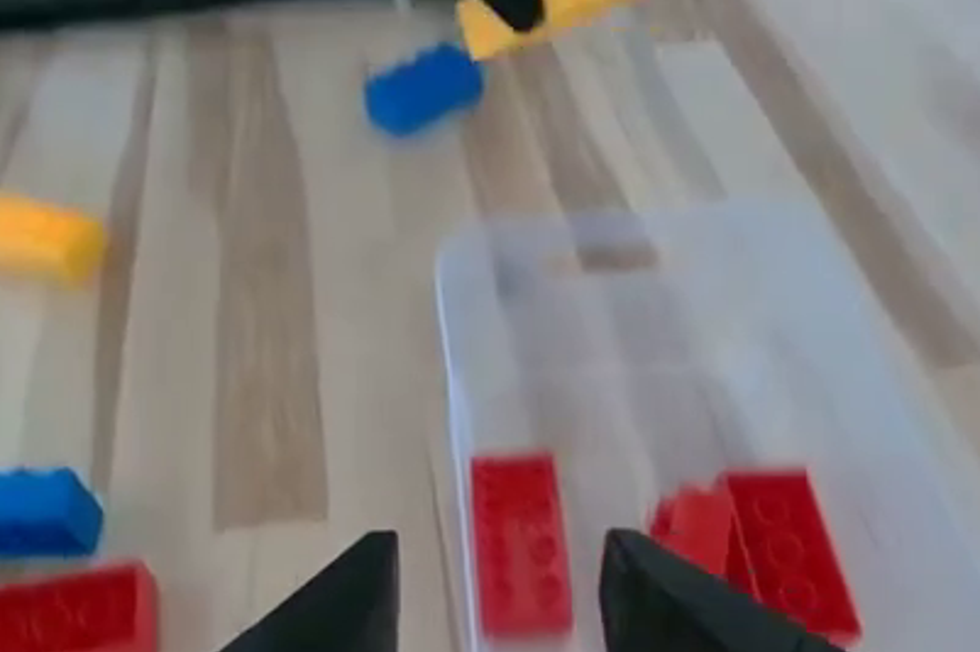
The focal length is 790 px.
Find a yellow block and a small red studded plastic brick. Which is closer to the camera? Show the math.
Yellow block: pixel (28, 235), depth ~ 38.6 cm
Small red studded plastic brick: pixel (59, 631), depth ~ 27.1 cm
Depths: 27.1 < 38.6
Closer: small red studded plastic brick
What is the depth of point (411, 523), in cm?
31.0
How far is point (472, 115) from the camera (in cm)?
45.9
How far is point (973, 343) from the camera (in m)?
0.349
